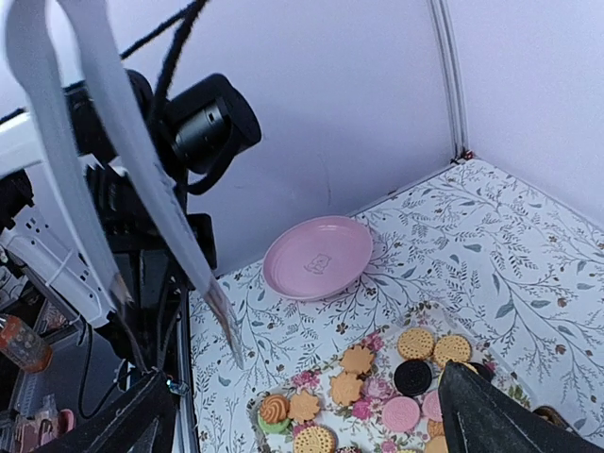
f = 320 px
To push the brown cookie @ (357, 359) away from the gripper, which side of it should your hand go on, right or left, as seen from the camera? left
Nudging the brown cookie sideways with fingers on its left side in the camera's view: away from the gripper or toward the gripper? away from the gripper
